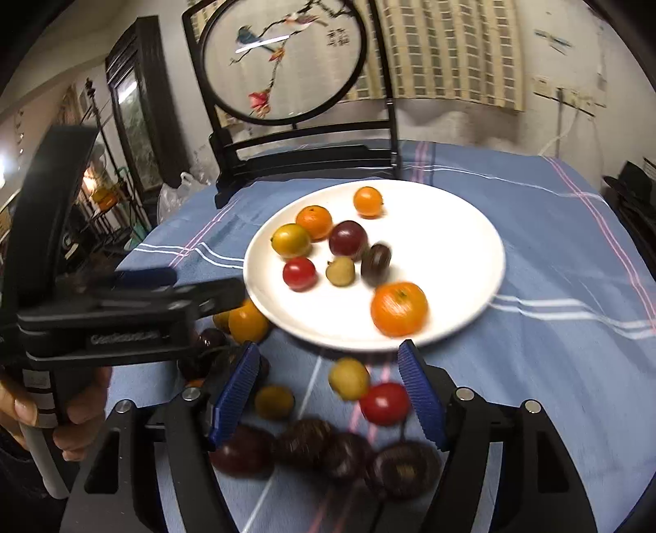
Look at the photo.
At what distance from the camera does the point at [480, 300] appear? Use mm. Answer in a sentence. From the lens, the point at [480, 300] is about 160 mm away.
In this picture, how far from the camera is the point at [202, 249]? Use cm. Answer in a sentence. The depth of the point at [202, 249] is 31.7 cm.
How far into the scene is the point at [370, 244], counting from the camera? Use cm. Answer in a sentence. From where the picture was taken, the point at [370, 244] is about 27.2 cm away.
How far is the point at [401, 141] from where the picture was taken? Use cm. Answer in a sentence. The depth of the point at [401, 141] is 52.7 cm.
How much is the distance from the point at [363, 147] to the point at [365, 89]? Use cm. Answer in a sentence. The distance from the point at [363, 147] to the point at [365, 89] is 59.9 cm.
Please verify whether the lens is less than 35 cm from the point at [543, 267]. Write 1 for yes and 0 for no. 1
